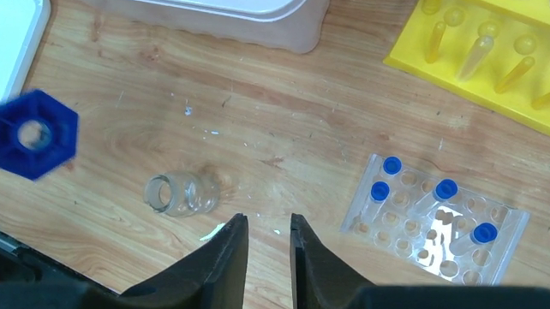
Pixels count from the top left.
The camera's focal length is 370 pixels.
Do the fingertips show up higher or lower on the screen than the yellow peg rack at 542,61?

Lower.

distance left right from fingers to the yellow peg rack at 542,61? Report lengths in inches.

Right by 8.8 inches.

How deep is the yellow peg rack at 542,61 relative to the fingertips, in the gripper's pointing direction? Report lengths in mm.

190 millimeters.

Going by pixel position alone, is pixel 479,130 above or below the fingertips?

Above.

